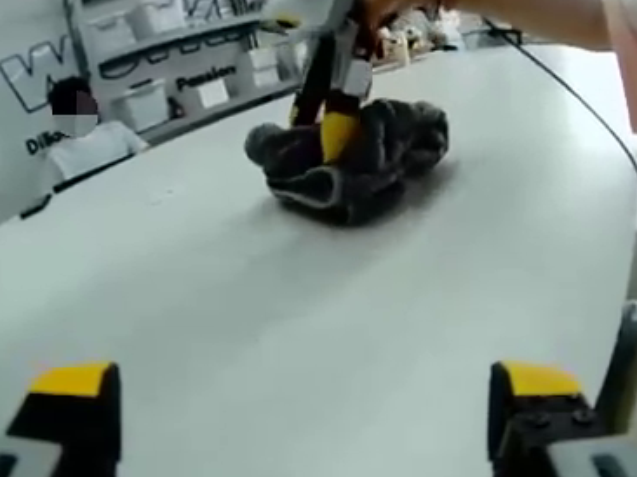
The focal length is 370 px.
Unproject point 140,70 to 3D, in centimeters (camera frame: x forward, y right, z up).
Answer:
(227.0, -133.2, 120.7)

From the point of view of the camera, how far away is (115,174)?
86.0 cm

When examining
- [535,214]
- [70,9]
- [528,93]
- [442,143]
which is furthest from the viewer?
[70,9]

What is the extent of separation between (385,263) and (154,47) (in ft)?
9.148

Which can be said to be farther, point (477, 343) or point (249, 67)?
point (249, 67)

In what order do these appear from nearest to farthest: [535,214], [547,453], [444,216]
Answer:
[547,453] → [535,214] → [444,216]

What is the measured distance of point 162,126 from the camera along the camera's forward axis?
6.721 feet

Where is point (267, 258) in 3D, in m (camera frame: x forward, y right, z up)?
(0.335, -0.047, -0.019)

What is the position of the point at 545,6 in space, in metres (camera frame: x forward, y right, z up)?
(0.279, 0.247, 0.243)

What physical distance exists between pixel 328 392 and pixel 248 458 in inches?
2.21

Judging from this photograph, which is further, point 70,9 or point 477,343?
point 70,9

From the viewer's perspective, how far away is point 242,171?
0.635 m

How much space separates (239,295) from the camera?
294 mm

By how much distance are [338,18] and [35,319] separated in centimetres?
47.9

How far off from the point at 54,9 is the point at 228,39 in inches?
59.01

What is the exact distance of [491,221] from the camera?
282mm

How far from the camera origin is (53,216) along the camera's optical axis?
72.4 centimetres

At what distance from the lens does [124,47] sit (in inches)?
71.53

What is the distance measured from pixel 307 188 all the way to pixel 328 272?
0.105m

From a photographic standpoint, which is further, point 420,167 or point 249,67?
point 249,67

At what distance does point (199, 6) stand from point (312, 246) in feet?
9.742

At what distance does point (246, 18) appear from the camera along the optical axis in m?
2.299

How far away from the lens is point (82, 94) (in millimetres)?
1485
